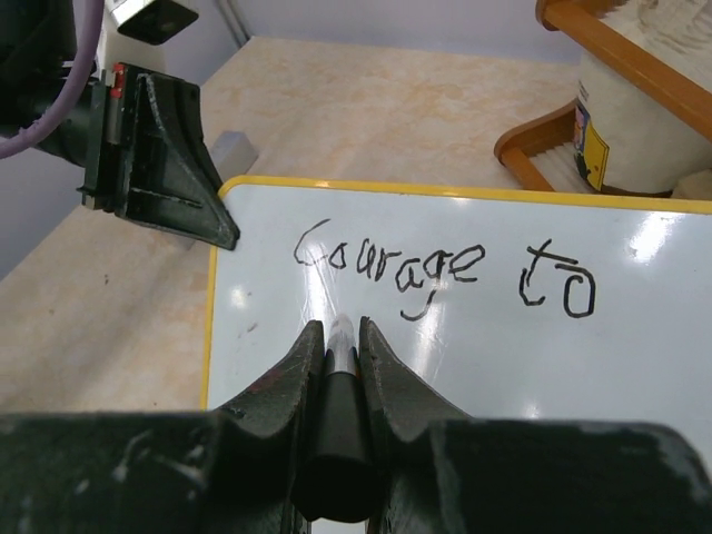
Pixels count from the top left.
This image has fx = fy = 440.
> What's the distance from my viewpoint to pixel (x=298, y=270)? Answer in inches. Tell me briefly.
The camera is separated from pixel (x=298, y=270) by 11.3 inches.
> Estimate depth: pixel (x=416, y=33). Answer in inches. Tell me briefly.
In camera coordinates, pixel (x=416, y=33) has a depth of 25.7 inches.
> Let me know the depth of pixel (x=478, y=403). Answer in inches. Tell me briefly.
Measured from the camera, pixel (x=478, y=403) is 9.3 inches away.
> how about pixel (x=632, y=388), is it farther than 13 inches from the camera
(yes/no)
no
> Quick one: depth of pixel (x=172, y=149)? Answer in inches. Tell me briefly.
Along the camera's viewing axis, pixel (x=172, y=149) is 11.5 inches out.
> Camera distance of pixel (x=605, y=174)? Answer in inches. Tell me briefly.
The distance between the lens and pixel (x=605, y=174) is 14.9 inches.
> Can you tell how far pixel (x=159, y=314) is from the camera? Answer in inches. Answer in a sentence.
From the look of it, pixel (x=159, y=314) is 19.8 inches from the camera.
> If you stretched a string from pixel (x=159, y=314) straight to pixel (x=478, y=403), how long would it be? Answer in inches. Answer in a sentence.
The segment joining pixel (x=159, y=314) and pixel (x=478, y=403) has a length of 15.7 inches.
